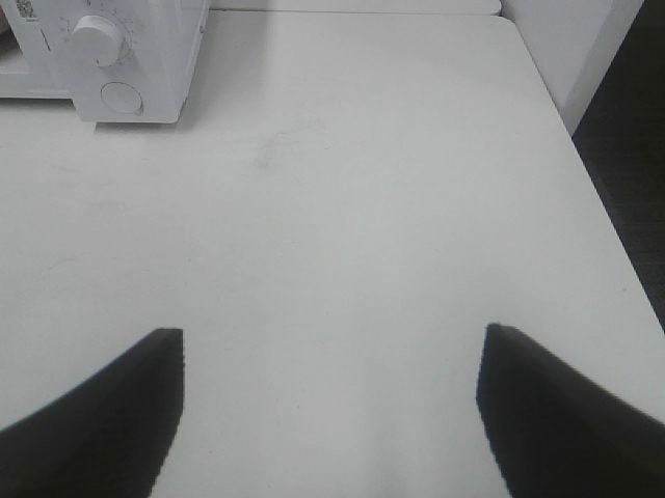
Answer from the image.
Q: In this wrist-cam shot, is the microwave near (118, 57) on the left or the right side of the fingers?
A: Looks like left.
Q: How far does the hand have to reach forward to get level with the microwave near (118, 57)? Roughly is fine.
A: I'd say 36 cm.
